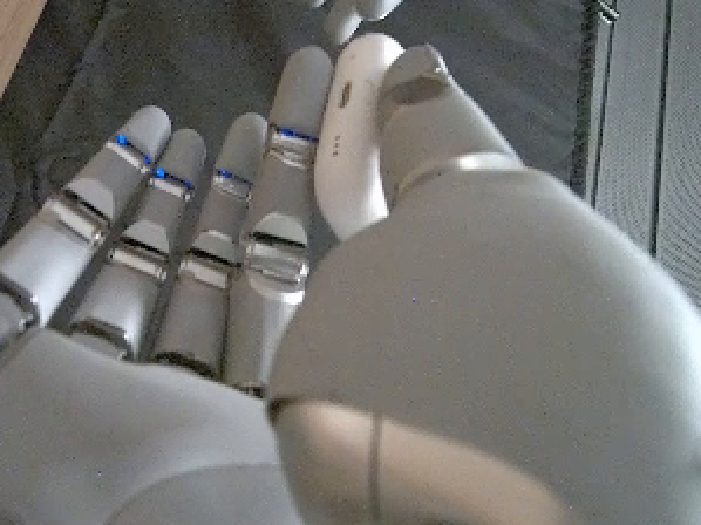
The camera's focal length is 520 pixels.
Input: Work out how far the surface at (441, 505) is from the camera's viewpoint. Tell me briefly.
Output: From the viewpoint of this photo, the surface at (441, 505) is 53 millimeters away.
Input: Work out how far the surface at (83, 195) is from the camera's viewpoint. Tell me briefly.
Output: From the viewpoint of this photo, the surface at (83, 195) is 115 millimeters away.
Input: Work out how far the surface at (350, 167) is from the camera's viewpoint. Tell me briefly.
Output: From the viewpoint of this photo, the surface at (350, 167) is 127 millimeters away.
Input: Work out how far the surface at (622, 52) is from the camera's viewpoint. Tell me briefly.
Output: From the viewpoint of this photo, the surface at (622, 52) is 1989 millimeters away.
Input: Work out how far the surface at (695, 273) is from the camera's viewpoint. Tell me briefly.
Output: From the viewpoint of this photo, the surface at (695, 273) is 1549 millimeters away.
